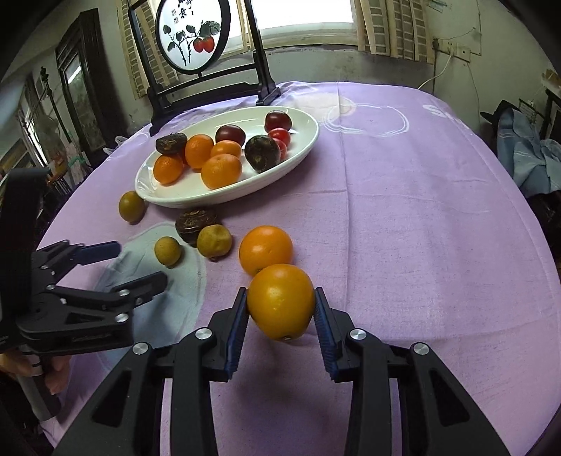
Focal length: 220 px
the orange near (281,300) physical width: 0.03 m
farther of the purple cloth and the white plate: the white plate
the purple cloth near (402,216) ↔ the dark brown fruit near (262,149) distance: 0.15 m
